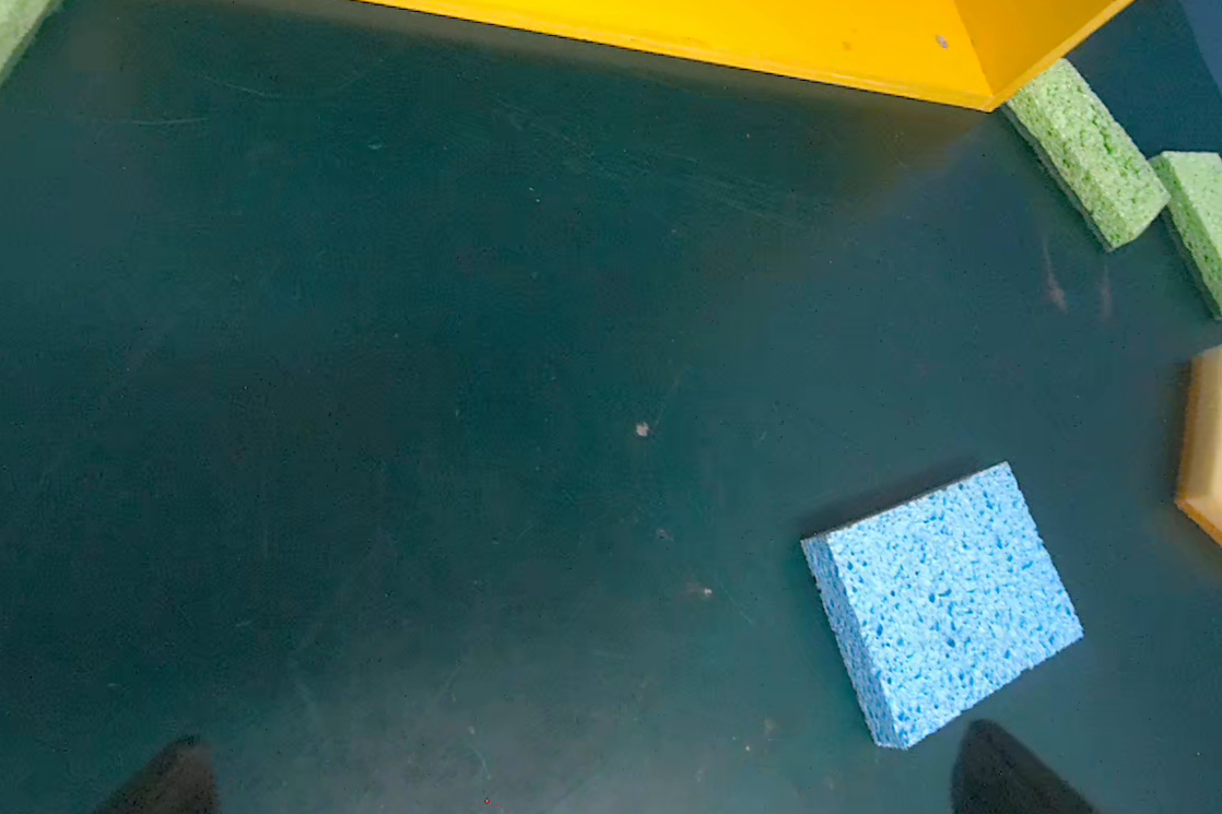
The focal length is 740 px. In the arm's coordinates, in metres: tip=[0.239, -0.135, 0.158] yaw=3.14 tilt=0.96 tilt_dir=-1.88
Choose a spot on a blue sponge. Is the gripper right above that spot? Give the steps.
Blue sponge: at (943, 598)
Going straight down, the gripper lands at: (373, 728)
Gap right in the image ≈ 0.219 m
Gap up in the image ≈ 0.039 m
Image right, in the arm's axes = (cos(yaw), sin(yaw)) = (cos(3.14), sin(3.14)) = (-1.000, 0.002)
Image up, in the arm's axes = (-sin(yaw), cos(yaw)) = (-0.002, -1.000)
Move = gap right · image right + gap up · image up = 0.219 · (-1.000, 0.002) + 0.039 · (-0.002, -1.000) = (-0.219, -0.039) m
Goal = tip + move = (0.239, -0.135) + (-0.219, -0.039) = (0.020, -0.174) m
Length of the move = √((-0.219)² + (-0.039)²) = 0.222 m
Lined up (within 0.02 m)? 0.222 ≥ 0.02, so no
